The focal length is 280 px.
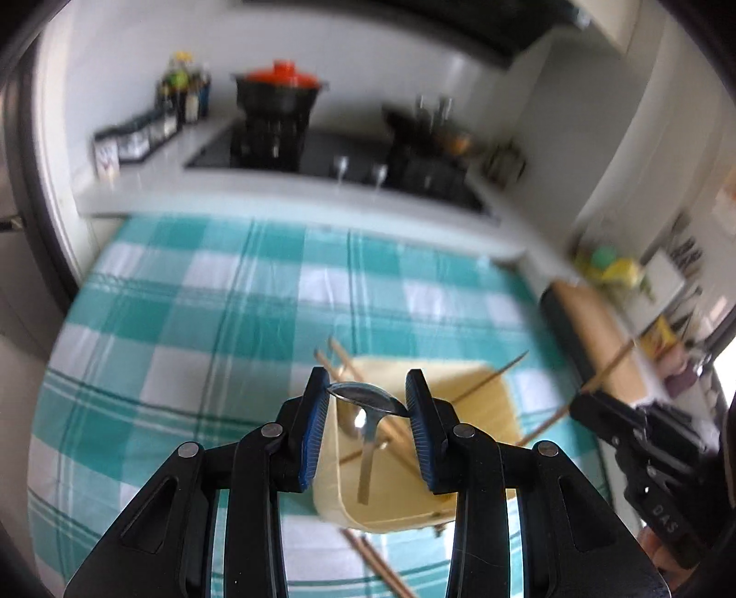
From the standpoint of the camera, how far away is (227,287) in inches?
14.44

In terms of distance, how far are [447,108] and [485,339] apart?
23.89 inches

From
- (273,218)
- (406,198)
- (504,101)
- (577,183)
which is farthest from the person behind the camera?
(504,101)

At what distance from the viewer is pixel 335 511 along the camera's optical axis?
0.524 ft

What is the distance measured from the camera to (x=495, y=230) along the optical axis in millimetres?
626

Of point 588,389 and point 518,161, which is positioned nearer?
point 588,389

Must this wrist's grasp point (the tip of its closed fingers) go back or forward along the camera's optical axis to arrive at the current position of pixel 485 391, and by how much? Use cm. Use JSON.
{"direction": "forward", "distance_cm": 10.9}

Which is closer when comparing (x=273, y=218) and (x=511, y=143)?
(x=273, y=218)

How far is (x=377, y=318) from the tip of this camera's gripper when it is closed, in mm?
280

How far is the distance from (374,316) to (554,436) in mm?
356

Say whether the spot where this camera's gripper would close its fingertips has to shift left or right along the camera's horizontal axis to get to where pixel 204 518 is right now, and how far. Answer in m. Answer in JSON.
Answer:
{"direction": "left", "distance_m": 0.041}

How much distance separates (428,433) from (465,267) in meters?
0.540

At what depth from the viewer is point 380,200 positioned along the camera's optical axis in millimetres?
536

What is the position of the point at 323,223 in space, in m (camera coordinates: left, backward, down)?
(0.076, -0.498, -0.146)

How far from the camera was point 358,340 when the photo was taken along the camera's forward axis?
376 mm

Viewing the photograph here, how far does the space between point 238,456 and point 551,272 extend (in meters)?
0.723

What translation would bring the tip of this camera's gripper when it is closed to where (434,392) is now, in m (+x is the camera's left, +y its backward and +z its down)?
(-0.064, -0.117, 0.045)

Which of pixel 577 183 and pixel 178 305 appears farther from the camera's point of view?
pixel 577 183

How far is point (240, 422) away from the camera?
0.854ft

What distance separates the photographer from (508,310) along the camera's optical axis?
0.518 meters

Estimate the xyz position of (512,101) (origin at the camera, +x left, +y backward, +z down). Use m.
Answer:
(-0.571, -0.787, -0.790)

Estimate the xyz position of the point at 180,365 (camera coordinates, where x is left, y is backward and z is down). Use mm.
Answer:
(215, -275, 71)

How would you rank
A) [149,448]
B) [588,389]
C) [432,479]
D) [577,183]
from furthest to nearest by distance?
1. [577,183]
2. [149,448]
3. [588,389]
4. [432,479]

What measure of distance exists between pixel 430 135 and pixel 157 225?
0.603 m

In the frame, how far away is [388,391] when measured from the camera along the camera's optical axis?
0.224 m

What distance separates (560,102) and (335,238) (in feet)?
3.118

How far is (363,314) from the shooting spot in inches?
16.00
